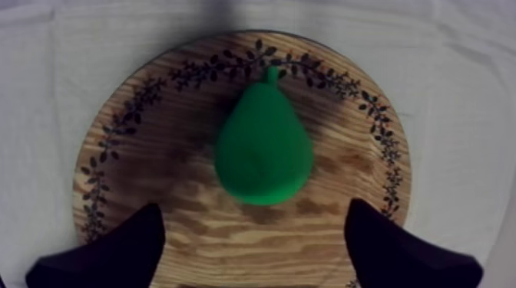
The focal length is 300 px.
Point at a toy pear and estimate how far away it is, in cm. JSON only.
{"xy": [262, 149], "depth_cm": 17.2}
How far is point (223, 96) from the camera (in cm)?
20.9
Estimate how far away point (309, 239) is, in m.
0.260
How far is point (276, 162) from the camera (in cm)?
17.3
